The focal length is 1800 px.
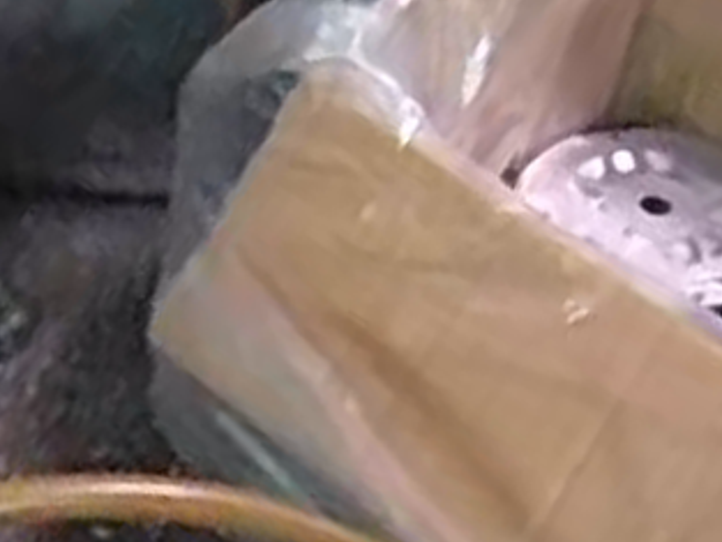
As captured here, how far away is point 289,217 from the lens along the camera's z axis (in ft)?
2.330

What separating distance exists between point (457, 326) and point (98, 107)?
1.964 ft

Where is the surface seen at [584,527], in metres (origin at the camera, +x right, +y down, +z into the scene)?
(0.078, 0.089, 0.631)

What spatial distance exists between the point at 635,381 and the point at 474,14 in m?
0.222

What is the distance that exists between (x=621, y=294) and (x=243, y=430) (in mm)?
168

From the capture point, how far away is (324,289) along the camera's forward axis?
0.697 m

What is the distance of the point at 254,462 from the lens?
718 millimetres

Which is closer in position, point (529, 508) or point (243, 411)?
point (529, 508)

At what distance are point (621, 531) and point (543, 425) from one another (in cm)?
4.8

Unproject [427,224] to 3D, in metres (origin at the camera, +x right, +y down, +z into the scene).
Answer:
(0.025, -0.017, 0.678)

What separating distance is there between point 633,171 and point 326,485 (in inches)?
11.29

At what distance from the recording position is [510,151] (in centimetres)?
89.1

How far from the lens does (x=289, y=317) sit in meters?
0.701

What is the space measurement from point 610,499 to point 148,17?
0.654 m

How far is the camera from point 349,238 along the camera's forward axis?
27.41 inches

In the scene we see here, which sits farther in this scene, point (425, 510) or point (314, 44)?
point (314, 44)

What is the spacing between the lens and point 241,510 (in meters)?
0.468

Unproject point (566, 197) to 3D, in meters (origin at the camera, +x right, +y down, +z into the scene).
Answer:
(0.100, -0.036, 0.869)

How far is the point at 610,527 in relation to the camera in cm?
62.8

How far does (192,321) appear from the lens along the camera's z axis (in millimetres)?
721
